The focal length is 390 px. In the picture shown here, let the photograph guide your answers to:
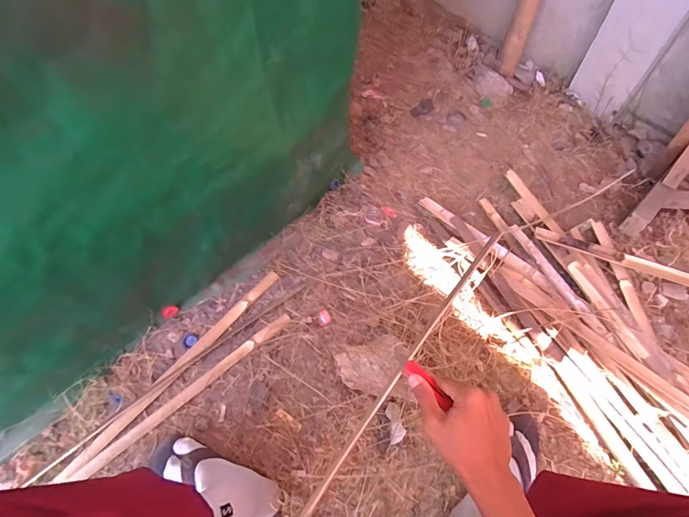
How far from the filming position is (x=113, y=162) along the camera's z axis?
507mm

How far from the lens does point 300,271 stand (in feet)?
3.129

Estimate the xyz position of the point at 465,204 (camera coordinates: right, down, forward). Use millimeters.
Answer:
(339, -150, 1052)

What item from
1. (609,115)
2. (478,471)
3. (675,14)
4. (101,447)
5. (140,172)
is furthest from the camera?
(609,115)

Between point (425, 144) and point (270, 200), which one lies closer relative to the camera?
point (270, 200)

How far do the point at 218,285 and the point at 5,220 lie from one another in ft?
1.610

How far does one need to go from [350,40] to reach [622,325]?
0.800m

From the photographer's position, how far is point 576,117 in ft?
3.858

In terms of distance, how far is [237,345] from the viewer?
0.885 m

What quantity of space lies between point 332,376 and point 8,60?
0.679 meters

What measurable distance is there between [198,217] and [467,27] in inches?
48.30

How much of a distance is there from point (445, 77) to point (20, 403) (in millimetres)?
1379

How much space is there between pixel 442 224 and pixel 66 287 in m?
0.784

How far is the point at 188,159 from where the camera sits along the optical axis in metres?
0.589

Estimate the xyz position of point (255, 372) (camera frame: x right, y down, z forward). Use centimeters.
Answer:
(-18.7, 24.4, 85.0)

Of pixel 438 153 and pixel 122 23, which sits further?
pixel 438 153

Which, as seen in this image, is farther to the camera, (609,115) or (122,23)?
(609,115)

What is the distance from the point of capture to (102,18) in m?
0.405

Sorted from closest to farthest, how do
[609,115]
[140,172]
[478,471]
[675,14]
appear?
1. [478,471]
2. [140,172]
3. [675,14]
4. [609,115]

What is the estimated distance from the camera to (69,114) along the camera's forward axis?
43.4cm

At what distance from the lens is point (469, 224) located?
102.0 cm

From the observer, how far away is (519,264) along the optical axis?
0.906 metres

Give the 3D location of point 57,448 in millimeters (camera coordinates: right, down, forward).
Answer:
(-540, 361, 784)
